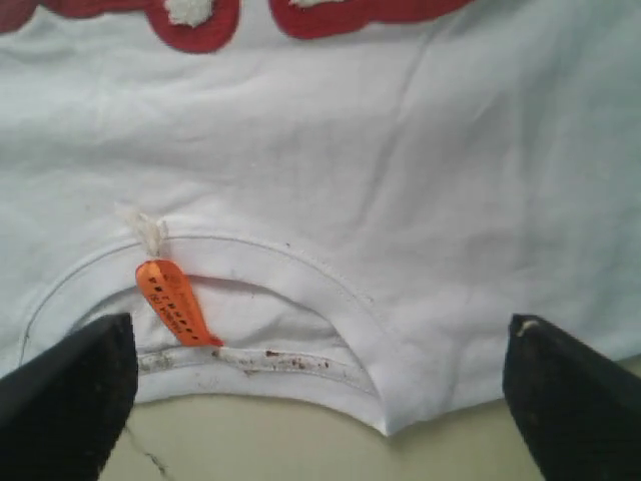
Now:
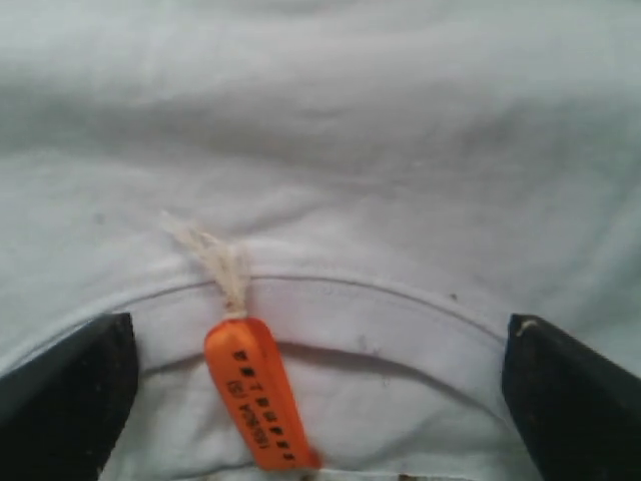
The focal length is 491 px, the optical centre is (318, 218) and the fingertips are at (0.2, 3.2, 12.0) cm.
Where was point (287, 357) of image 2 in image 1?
[195, 283]
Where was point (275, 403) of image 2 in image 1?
[179, 306]
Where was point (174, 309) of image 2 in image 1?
[132, 256]
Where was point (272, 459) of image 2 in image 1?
[187, 339]
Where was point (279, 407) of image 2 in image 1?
[182, 309]
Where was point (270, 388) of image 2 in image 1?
[175, 298]
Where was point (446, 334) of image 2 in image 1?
[284, 267]
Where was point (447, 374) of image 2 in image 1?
[285, 290]
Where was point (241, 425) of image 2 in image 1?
[164, 319]
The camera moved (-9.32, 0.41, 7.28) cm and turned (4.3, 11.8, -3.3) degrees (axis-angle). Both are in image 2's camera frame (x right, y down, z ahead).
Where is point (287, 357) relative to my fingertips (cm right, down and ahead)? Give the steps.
Same point in image 1: (195, 283)
Lens distortion: small
With the camera's turn undone = (195, 283) rotated by (-4.3, -11.8, 3.3) degrees = (72, 317)
Disparity in x = 72 - 287 = -215 px
Pixels from centre = 72 - 318 = -246 px
Depth = (focal length · move right - pixels from centre · move ahead) / disparity = (491 · (-9.32) - (-246) · 7.28) / (-215) = (-4576.12 - (-1790.88)) / (-215) = -2785.24 / (-215) = 13.0 cm
Right of the camera = (x - centre x) · depth / focal length = (287 - 318) · 13.0 / 491 = -0.8 cm
Down from the camera = (y - centre y) · depth / focal length = (357 - 218) · 13.0 / 491 = 3.7 cm
Offset = (right, down, depth) - fingertips = (-0.8, 3.7, 13.0) - (0.2, 3.2, 12.0) = (-1.0, 0.5, 1.0) cm
Is that point where the fingertips would close? maybe
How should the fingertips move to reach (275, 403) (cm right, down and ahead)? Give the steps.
Same point in image 1: (179, 306)
Lens distortion: small
With the camera's turn undone = (179, 306) rotated by (-4.3, -11.8, 3.3) degrees = (51, 342)
Disparity in x = 51 - 275 = -224 px
Pixels from centre = 51 - 318 = -267 px
Depth = (focal length · move right - pixels from centre · move ahead) / disparity = (491 · (-9.32) - (-267) · 7.28) / (-224) = (-4576.12 - (-1943.76)) / (-224) = -2632.36 / (-224) = 11.8 cm
Right of the camera = (x - centre x) · depth / focal length = (275 - 318) · 11.8 / 491 = -1.0 cm
Down from the camera = (y - centre y) · depth / focal length = (403 - 218) · 11.8 / 491 = 4.4 cm
Offset = (right, down, depth) - fingertips = (-1.0, 4.4, 11.8) - (0.2, 3.2, 12.0) = (-1.2, 1.2, -0.2) cm
Is that point where the fingertips would close? maybe
